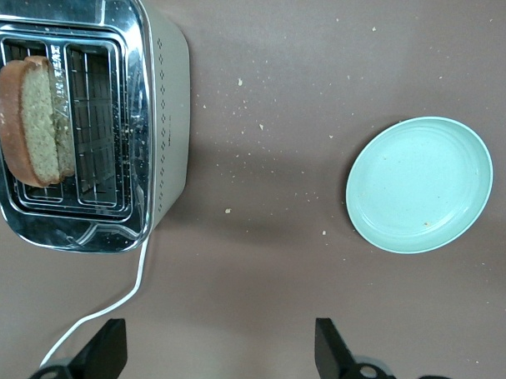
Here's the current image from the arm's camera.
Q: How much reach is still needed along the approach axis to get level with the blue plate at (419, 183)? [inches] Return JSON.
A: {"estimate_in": 12.0}
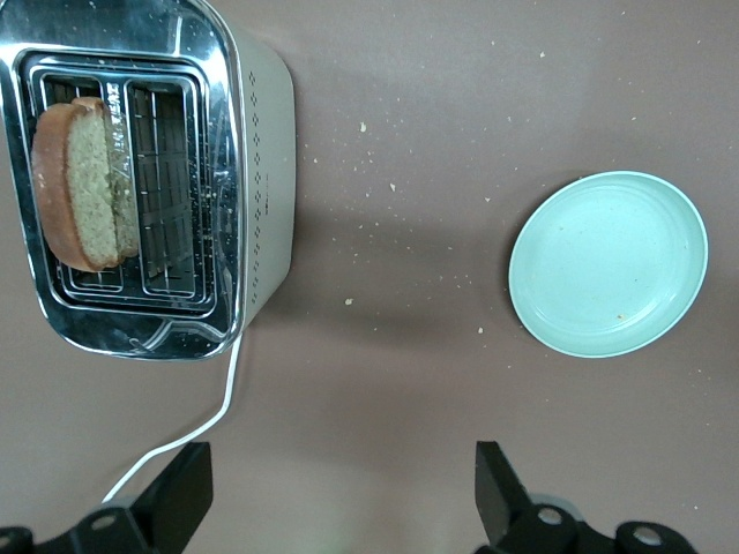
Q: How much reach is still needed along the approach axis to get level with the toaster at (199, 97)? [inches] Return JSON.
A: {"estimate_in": 4.7}
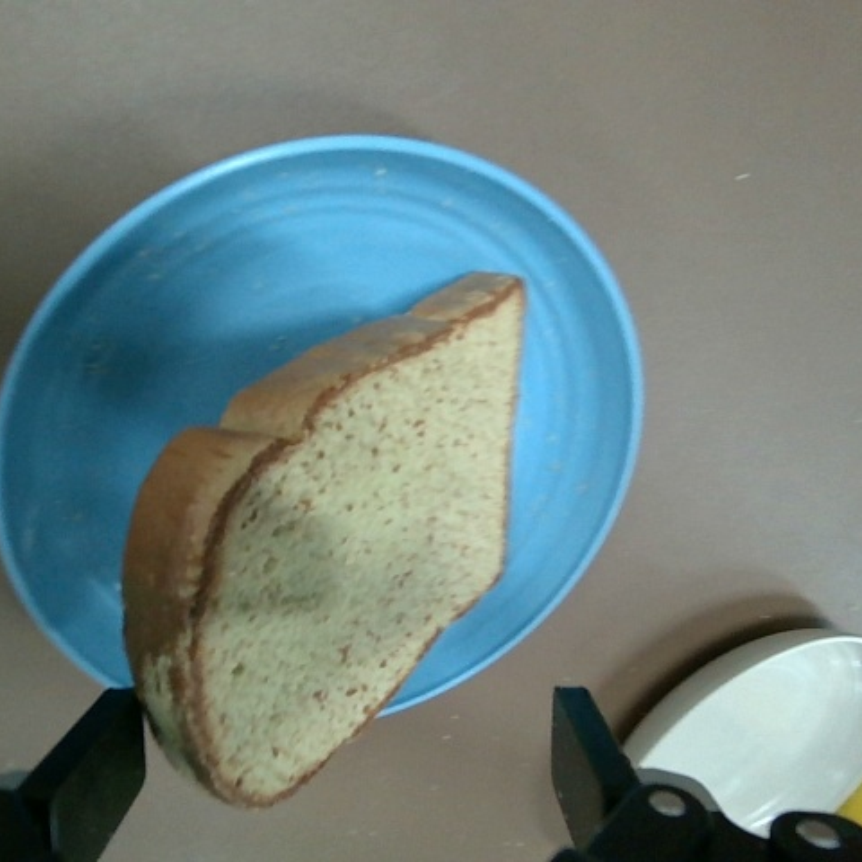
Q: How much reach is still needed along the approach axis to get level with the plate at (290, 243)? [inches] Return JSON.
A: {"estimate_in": 1.6}
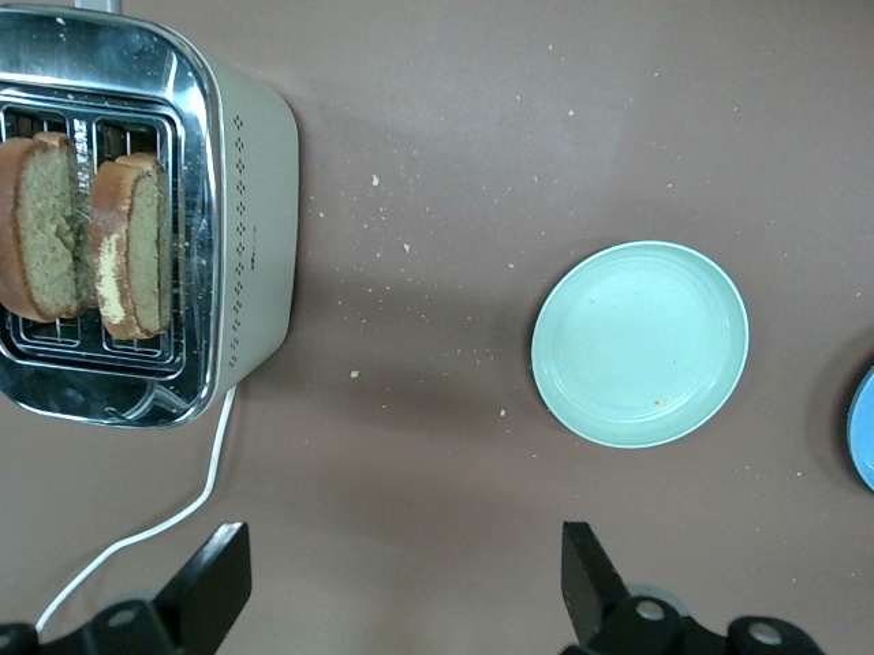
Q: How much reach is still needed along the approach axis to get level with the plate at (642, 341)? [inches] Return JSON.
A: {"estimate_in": 13.4}
